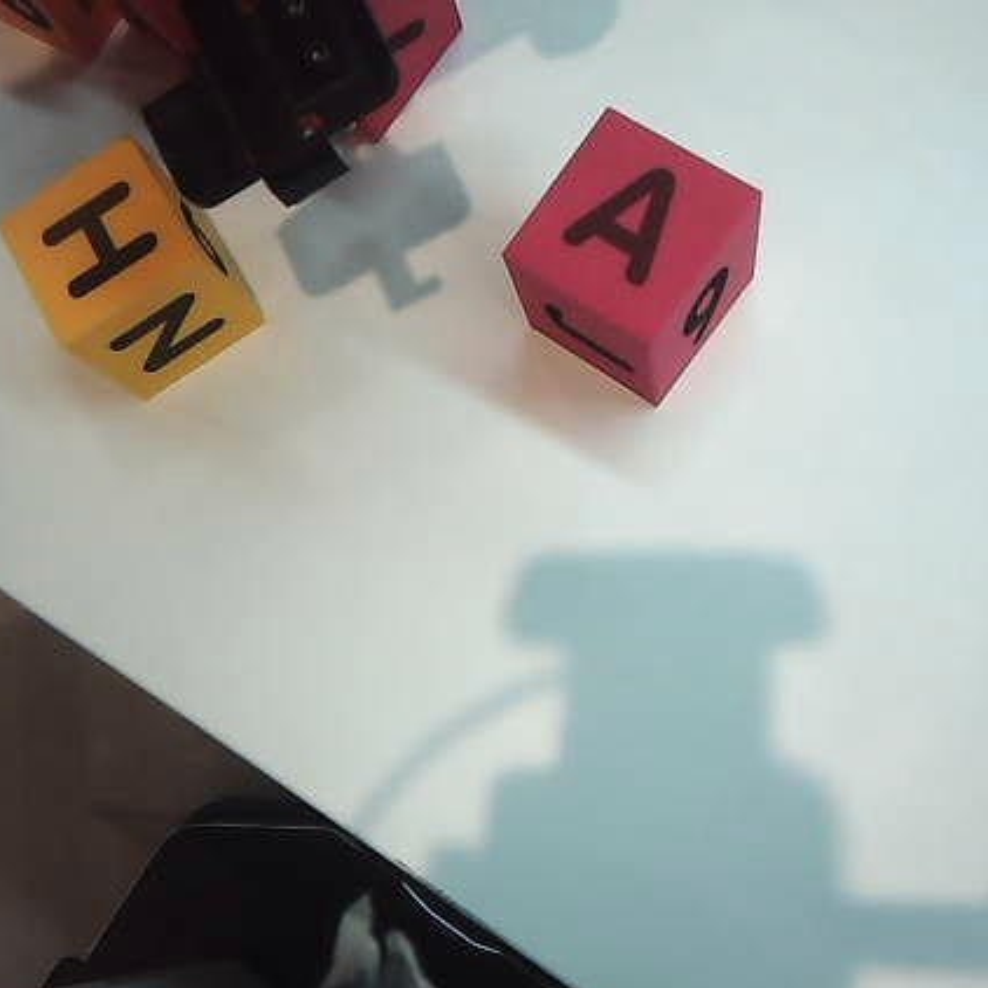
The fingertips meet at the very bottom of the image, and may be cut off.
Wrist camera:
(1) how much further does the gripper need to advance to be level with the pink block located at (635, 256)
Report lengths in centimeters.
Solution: About 22.3 cm.
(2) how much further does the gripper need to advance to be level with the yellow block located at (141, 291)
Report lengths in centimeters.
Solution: About 24.4 cm.
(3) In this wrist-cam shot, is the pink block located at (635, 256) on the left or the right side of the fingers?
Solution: Right!
